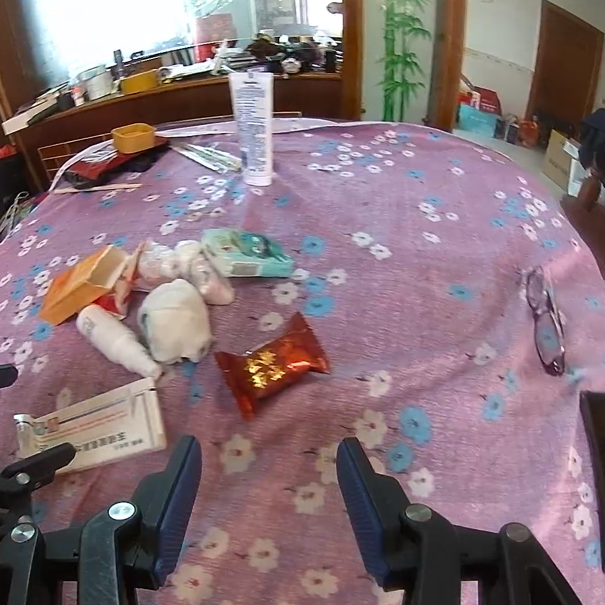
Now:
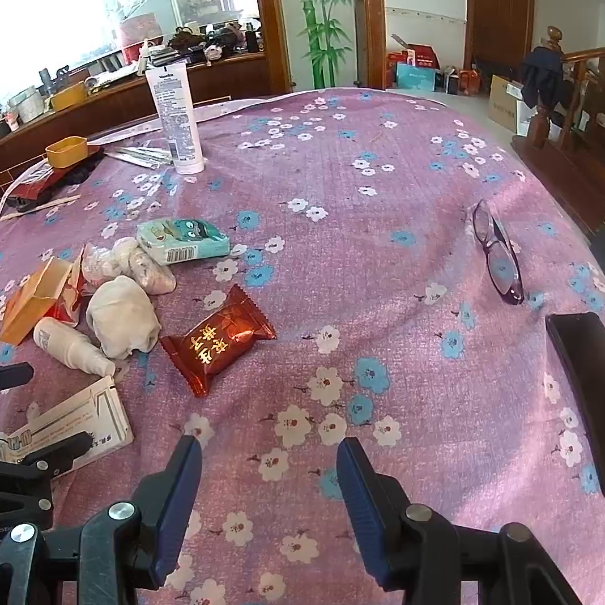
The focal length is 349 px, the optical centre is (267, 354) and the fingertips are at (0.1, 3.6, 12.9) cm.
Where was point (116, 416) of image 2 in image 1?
[152, 420]
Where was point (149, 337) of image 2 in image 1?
[202, 348]
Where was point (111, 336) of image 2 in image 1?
[166, 341]
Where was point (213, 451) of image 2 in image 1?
[253, 476]
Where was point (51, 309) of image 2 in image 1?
[100, 298]
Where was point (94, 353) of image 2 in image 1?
[141, 353]
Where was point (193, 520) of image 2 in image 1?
[219, 539]
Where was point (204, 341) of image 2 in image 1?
[261, 365]
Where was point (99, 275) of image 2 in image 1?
[156, 273]
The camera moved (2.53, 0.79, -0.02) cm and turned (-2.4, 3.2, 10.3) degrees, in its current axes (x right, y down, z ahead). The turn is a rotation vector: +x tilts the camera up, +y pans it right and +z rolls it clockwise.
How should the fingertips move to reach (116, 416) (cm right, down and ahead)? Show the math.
In image 1: (152, 420)
Lens distortion: too large to triangulate
Estimated depth ≈ 21.9 cm
Right of the camera ≈ -10.3 cm
Down from the camera ≈ 4.2 cm
Offset = (right, down, depth) - fingertips = (-10.3, 4.2, 21.9) - (0.1, 3.6, 12.9) = (-10.4, 0.6, 9.0) cm
Is that point where the fingertips would close? no
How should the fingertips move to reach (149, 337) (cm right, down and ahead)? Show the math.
In image 1: (202, 348)
Lens distortion: too large to triangulate
Estimated depth ≈ 25.4 cm
Right of the camera ≈ -9.0 cm
Down from the camera ≈ -1.3 cm
Offset = (right, down, depth) - fingertips = (-9.0, -1.3, 25.4) - (0.1, 3.6, 12.9) = (-9.1, -4.9, 12.5) cm
Is that point where the fingertips would close? no
